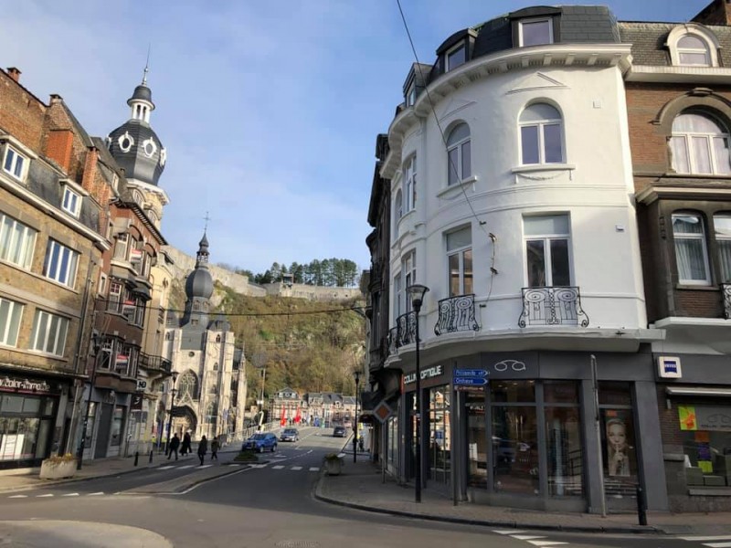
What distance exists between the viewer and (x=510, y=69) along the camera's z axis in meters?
15.6

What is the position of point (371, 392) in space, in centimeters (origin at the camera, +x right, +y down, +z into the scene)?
(32, 638, 3077)

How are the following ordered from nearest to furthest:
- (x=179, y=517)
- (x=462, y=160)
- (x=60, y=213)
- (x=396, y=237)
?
(x=179, y=517) < (x=462, y=160) < (x=396, y=237) < (x=60, y=213)

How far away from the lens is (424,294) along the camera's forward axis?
16.3m

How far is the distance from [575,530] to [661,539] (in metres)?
1.53

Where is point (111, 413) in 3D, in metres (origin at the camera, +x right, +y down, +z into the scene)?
(-14.57, 7.98, 32.66)

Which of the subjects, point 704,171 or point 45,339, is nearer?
point 704,171

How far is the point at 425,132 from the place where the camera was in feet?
60.1

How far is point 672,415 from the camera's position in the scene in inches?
546

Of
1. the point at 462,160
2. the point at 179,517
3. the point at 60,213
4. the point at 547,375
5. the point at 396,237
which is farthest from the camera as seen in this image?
the point at 60,213

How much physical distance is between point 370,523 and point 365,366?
38.4 meters

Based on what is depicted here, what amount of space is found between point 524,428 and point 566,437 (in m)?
0.99

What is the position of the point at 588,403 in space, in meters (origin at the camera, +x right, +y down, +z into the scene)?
(5.35, 3.10, 13.66)

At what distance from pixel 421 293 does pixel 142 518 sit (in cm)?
823

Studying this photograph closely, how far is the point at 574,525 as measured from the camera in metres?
11.3

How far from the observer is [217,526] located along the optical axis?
1025 centimetres

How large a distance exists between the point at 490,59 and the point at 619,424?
10014 mm

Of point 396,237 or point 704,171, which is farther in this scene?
point 396,237

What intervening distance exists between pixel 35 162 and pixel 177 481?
1480 cm

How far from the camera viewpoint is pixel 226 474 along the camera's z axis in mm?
23719

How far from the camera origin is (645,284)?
14.4 m

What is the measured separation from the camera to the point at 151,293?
39.4 m

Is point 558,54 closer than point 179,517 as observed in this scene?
No
